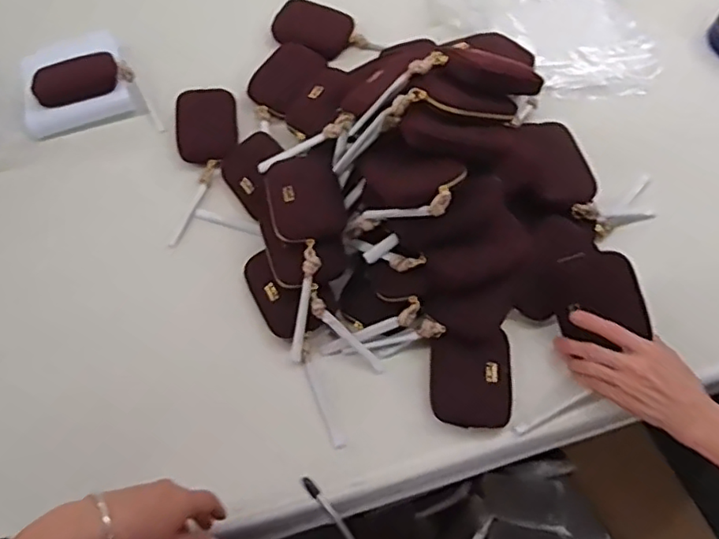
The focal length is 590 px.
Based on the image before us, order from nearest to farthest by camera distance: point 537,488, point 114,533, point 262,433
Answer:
1. point 114,533
2. point 262,433
3. point 537,488

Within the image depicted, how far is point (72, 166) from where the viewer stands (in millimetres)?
774

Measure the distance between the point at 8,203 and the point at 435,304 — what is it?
56.6cm

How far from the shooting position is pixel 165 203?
29.50 inches

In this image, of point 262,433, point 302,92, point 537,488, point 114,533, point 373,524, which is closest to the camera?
point 114,533

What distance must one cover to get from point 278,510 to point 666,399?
399 mm

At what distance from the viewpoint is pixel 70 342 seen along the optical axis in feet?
2.296

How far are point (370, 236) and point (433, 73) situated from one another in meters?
0.188

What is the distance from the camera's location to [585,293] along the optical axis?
27.58 inches

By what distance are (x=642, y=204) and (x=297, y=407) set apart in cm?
50.1

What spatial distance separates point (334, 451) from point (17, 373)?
0.393 m

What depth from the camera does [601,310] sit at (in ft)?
2.269

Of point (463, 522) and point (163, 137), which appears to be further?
point (463, 522)

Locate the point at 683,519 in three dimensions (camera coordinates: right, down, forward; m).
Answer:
(0.483, 0.378, 0.995)

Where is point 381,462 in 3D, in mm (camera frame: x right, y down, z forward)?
(21, 201, 639)

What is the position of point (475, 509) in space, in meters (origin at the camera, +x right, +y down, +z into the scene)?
(0.198, 0.422, 1.101)

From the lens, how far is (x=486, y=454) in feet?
2.186

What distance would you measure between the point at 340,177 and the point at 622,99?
1.407 feet

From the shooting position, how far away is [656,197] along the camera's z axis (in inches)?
31.91

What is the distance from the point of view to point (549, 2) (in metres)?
0.895

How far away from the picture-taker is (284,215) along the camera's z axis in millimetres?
663

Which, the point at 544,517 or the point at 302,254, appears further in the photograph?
the point at 544,517

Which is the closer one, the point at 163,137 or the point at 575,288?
the point at 575,288
